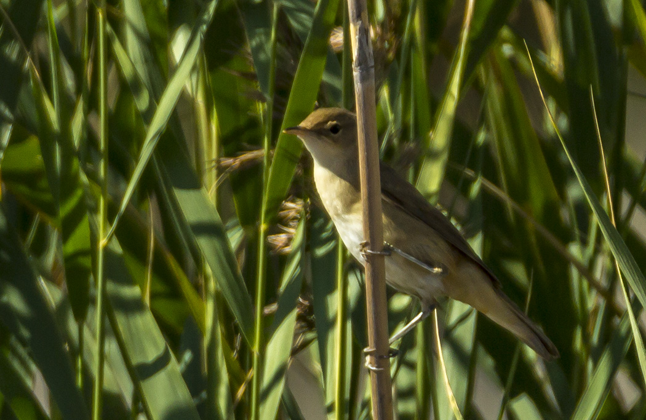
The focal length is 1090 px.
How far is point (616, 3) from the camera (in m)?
0.381
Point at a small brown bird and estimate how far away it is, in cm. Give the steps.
Pixel: (407, 232)
Edge pixels: (298, 125), (552, 358)
Span in pixels = sqrt((552 - 298)**2 + (358 - 125)**2) = 345 px
Physical span ~ 12.2 cm
Depth = focal length * physical span / span in pixels = 1090 * 12.2 / 345 = 38.5 cm
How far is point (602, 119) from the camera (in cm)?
36.1
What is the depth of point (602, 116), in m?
0.361
